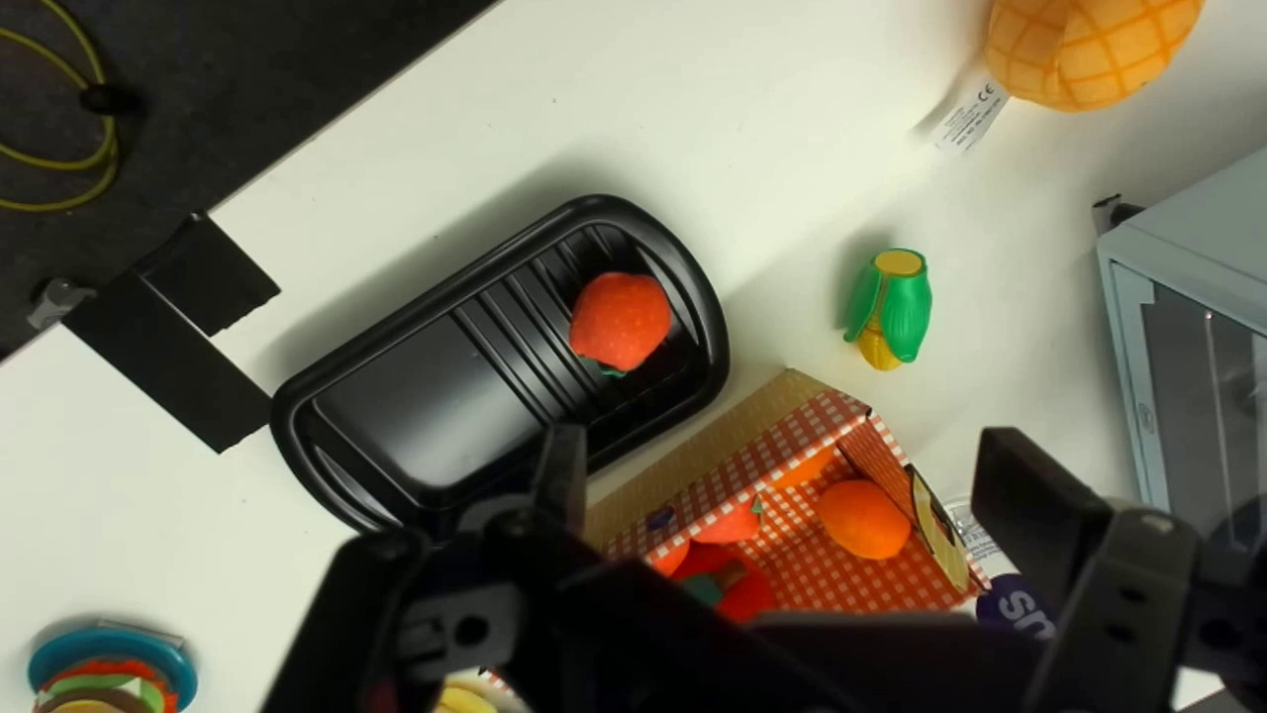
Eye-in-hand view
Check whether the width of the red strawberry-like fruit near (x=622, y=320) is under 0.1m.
yes
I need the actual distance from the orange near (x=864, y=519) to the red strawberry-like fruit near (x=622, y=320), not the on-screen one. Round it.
The vector from the orange near (x=864, y=519) to the red strawberry-like fruit near (x=622, y=320) has a length of 9in.
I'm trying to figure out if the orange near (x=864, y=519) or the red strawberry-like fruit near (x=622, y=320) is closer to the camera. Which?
Of the two, the orange near (x=864, y=519) and the red strawberry-like fruit near (x=622, y=320), the one nearest the camera is the red strawberry-like fruit.
